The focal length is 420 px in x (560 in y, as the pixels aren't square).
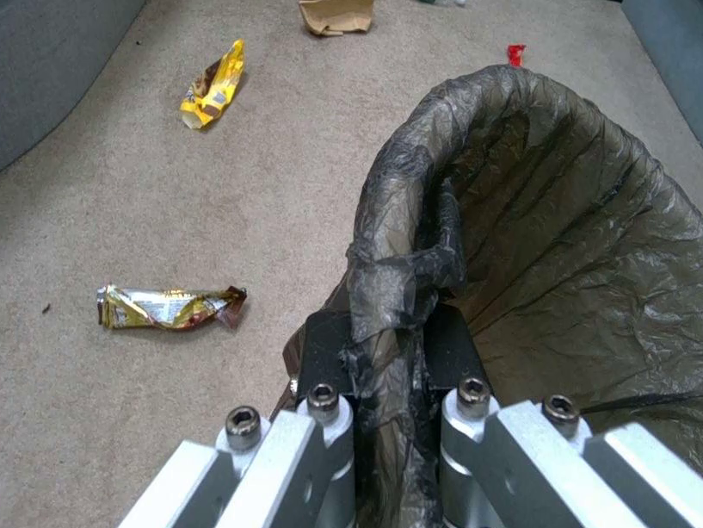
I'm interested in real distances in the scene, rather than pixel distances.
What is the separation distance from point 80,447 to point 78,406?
0.138 feet

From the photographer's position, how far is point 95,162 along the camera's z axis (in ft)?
2.410

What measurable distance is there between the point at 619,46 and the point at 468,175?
1.447 m

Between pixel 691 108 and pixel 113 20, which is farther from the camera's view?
pixel 691 108

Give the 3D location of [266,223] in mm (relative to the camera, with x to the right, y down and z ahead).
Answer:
(-145, -51, 713)

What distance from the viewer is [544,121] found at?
167 mm

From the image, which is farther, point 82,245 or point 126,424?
point 82,245

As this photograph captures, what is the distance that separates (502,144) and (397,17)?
3.743 ft

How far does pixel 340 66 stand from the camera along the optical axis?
3.329 feet

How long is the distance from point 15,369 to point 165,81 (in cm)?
54.0

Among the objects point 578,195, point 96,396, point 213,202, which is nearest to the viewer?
point 578,195

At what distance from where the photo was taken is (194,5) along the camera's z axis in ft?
3.540

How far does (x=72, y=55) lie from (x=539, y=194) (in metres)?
0.908

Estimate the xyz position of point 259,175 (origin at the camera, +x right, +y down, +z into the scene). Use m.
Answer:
(-0.170, -0.122, 0.773)

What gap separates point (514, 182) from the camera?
18.2 centimetres

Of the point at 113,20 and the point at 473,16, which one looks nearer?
the point at 113,20

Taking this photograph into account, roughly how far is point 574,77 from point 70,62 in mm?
1195

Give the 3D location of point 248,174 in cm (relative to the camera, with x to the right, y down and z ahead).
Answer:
(-19.1, -12.3, 77.2)

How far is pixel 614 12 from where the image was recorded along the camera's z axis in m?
1.438

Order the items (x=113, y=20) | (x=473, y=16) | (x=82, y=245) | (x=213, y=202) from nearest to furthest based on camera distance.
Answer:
(x=82, y=245)
(x=213, y=202)
(x=113, y=20)
(x=473, y=16)

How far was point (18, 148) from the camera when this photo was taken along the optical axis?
0.715m

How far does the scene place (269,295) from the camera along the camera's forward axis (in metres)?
0.638

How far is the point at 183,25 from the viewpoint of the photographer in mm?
1021
